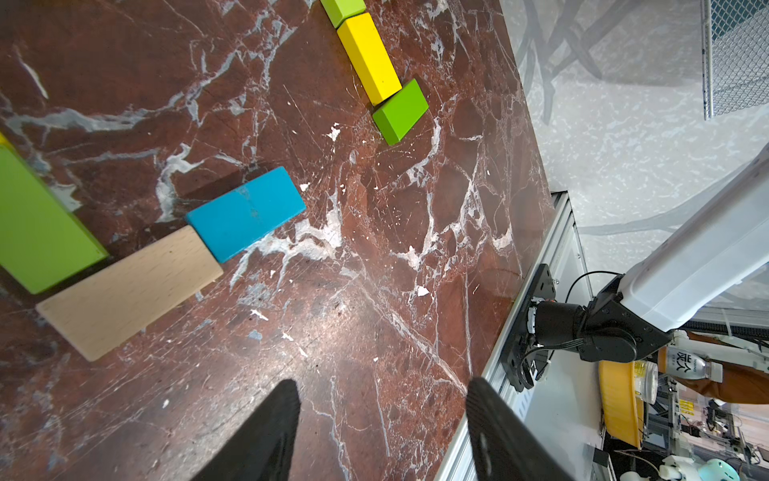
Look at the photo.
- Work out how far the gripper fingertips are from the green block at (401, 111). (in centimeters) Reply in plain English.
- Estimated at 21.8 centimeters.
- In which lateral direction, left or right, does the plain wood block at (100, 311) sit relative to the gripper? Reply in plain English.
- That's left.
- If you want to line up with the blue block at (238, 217), is it a left or a right move? Reply in plain English.
- Left, I think.
- For pointing straight at the blue block at (238, 217), is the needed shift up or down in the camera frame? Reply in plain English.
- Go up.
- What forward advance puts the fingertips level with the blue block at (238, 217)? (in centimeters) Reply in plain English.
- 7.9 centimeters or so.
- How far above or below the gripper's pointing line does the plain wood block at (100, 311) sit in the in-hand camera? (in centimeters) Reply in plain English.
- Just 1.0 centimeters up.
